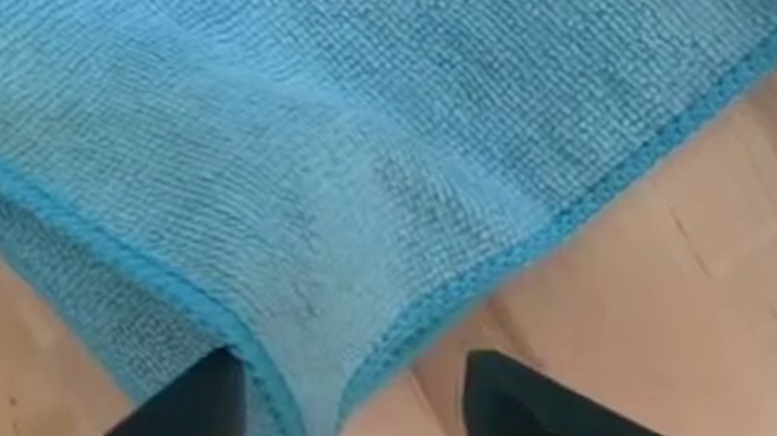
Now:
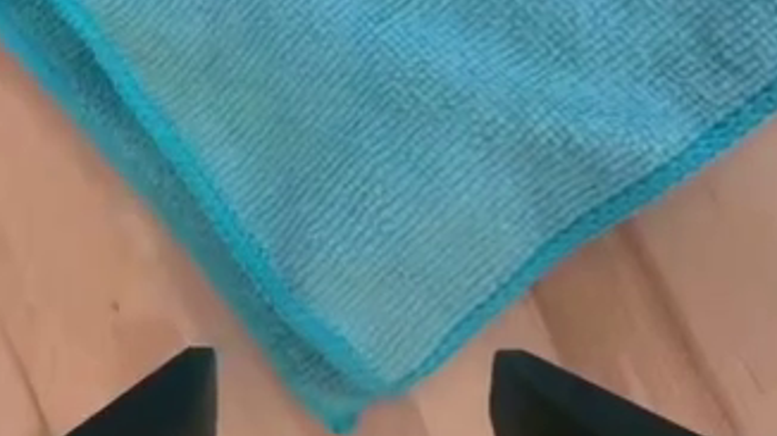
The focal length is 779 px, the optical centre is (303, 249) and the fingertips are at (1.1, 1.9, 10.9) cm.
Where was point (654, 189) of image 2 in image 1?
[515, 262]
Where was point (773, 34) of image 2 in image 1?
[606, 130]
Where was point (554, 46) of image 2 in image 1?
[414, 141]
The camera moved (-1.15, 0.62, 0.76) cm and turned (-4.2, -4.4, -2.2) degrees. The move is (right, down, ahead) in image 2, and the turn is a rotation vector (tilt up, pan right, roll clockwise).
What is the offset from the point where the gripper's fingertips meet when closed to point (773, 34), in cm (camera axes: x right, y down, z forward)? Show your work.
In image 1: (606, 130)
Lens distortion: small
With the camera's turn undone = (606, 130) rotated by (4.2, 4.4, 2.2) degrees = (688, 79)
Shift in x = 688 - 773 = -85 px
Pixels from centre = 688 - 303 = 385 px
Depth = (focal length * move right - pixels from centre * move ahead) / shift = (779 * (-1.15) - 385 * 0.76) / (-85) = (-895.85 - 292.6) / (-85) = -1188.45 / (-85) = 14.0 cm
Right of the camera ~ 8.6 cm
Down from the camera ~ -3.9 cm
From the fingertips = (right, down, depth) - fingertips = (8.6, -3.9, 14.0) - (1.1, 1.9, 10.9) = (7.5, -5.8, 3.1) cm
Between the fingers? no
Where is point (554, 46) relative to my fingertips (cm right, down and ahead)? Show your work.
In image 1: (414, 141)
Lens distortion: small
With the camera's turn undone = (414, 141) rotated by (4.2, 4.4, 2.2) degrees = (483, 86)
Shift in x = 483 - 554 = -71 px
Pixels from centre = 483 - 303 = 180 px
Depth = (focal length * move right - pixels from centre * move ahead) / shift = (779 * (-1.15) - 180 * 0.76) / (-71) = (-895.85 - 136.8) / (-71) = -1032.65 / (-71) = 14.5 cm
Right of the camera = (x - centre x) * depth / focal length = (554 - 303) * 14.5 / 779 = 4.7 cm
Down from the camera = (y - centre y) * depth / focal length = (46 - 249) * 14.5 / 779 = -3.8 cm
From the fingertips = (right, down, depth) - fingertips = (4.7, -3.8, 14.5) - (1.1, 1.9, 10.9) = (3.6, -5.7, 3.6) cm
Between the fingers? no
